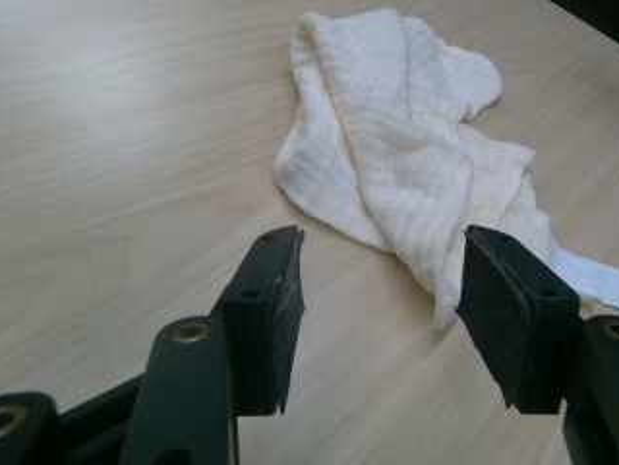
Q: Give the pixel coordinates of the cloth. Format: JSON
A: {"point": [407, 154]}
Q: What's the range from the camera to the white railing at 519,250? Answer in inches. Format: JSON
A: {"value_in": null}
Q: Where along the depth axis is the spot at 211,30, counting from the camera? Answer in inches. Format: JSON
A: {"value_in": 11.2}
